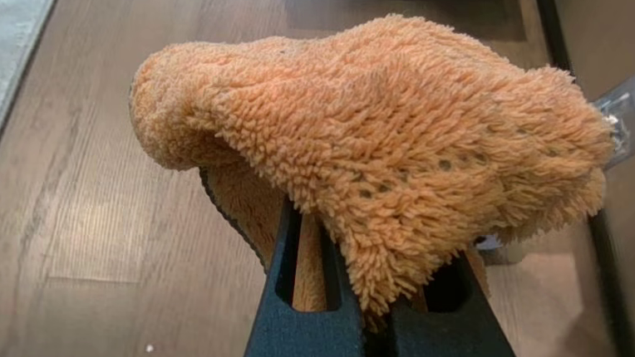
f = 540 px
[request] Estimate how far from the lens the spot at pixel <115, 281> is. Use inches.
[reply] 29 inches.
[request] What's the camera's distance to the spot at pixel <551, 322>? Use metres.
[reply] 0.73 metres.
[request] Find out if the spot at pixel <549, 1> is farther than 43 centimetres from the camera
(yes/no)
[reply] Yes.
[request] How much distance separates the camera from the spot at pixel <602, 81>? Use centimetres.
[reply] 79 centimetres.
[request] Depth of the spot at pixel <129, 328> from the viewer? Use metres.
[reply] 0.70 metres.
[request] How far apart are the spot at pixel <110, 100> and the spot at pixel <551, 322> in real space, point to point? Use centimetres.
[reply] 75 centimetres.
